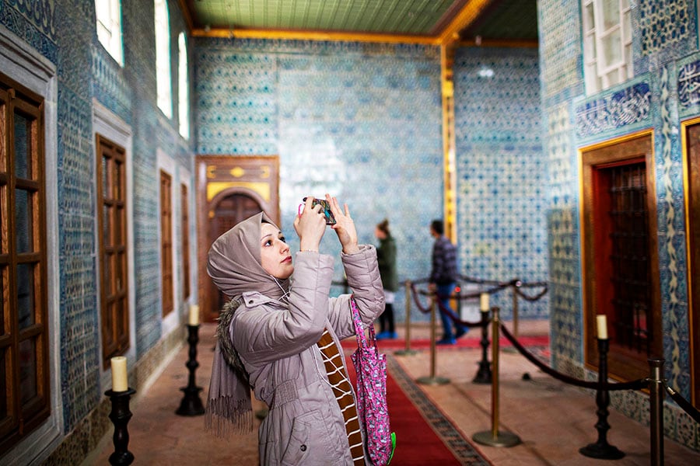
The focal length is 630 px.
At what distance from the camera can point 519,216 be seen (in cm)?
1054

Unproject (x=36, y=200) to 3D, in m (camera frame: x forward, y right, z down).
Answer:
(3.09, -1.53, -0.16)

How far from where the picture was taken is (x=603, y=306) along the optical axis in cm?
546

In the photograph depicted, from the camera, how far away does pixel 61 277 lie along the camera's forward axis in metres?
3.41

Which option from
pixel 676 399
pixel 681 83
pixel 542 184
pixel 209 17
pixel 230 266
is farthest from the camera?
pixel 209 17

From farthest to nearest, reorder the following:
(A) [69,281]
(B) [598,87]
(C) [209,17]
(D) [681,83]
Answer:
(C) [209,17] > (B) [598,87] > (D) [681,83] > (A) [69,281]

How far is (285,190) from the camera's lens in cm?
1016

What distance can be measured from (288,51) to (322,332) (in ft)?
29.1

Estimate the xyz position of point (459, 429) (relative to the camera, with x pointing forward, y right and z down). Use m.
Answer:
(4.70, 0.81, 1.46)

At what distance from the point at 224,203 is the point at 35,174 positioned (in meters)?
7.19

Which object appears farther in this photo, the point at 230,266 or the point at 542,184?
the point at 542,184

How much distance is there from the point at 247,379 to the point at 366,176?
27.2 feet

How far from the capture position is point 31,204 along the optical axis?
10.1ft

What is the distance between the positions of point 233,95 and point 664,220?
730cm

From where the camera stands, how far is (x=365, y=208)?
33.8 ft

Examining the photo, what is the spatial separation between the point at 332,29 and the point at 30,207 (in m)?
7.78

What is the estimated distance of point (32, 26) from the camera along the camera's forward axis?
301cm

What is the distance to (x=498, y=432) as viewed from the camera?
453cm

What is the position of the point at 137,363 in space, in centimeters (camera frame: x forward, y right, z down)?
(546, -184, 113)

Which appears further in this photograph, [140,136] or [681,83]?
[140,136]

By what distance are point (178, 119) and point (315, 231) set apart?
23.1 ft

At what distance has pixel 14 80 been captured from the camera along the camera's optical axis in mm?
2781
